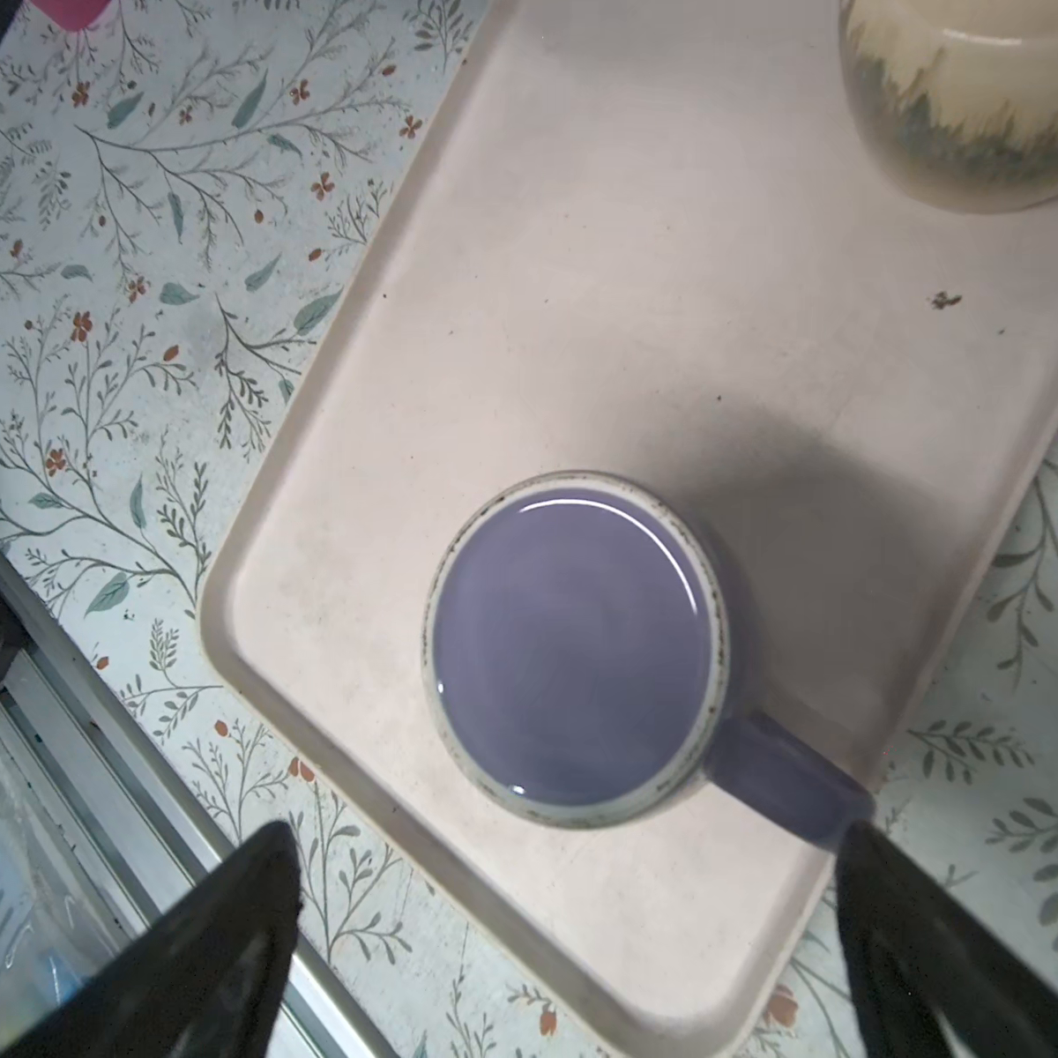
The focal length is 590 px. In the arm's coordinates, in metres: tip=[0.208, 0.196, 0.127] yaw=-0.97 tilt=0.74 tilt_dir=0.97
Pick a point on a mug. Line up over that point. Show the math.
Mug: pixel (590, 666)
Where the gripper would land: (617, 816)
Offset right in the image ≈ -0.007 m
Offset up in the image ≈ 0.028 m
Image right, in the arm's axes = (cos(yaw), sin(yaw)) = (cos(-0.97), sin(-0.97)) = (0.565, -0.825)
Image up, in the arm's axes = (-sin(yaw), cos(yaw)) = (0.825, 0.565)
Move = offset right × image right + offset up × image up = -0.007 × (0.565, -0.825) + 0.028 × (0.825, 0.565) = (0.019, 0.022) m
Target = tip + move = (0.208, 0.196) + (0.019, 0.022) = (0.227, 0.218) m
Length of the move = √(0.019² + 0.022²) = 0.029 m
Lined up already (within 0.02 m)? 0.029 ≥ 0.02, so no
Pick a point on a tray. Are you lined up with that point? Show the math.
Tray: pixel (654, 273)
Where the gripper would land: (617, 816)
Offset right in the image ≈ -0.005 m (measured in the arm's xy plane; from this camera angle, the point appears right of the landing spot)
Offset up in the image ≈ 0.166 m
Image right, in the arm's axes = (cos(yaw), sin(yaw)) = (cos(-0.97), sin(-0.97)) = (0.565, -0.825)
Image up, in the arm's axes = (-sin(yaw), cos(yaw)) = (0.825, 0.565)
Move = offset right × image right + offset up × image up = -0.005 × (0.565, -0.825) + 0.166 × (0.825, 0.565) = (0.134, 0.098) m
Target = tip + move = (0.208, 0.196) + (0.134, 0.098) = (0.342, 0.294) m
Length of the move = √(0.134² + 0.098²) = 0.166 m
Lined up (within 0.02 m)? 0.166 ≥ 0.02, so no
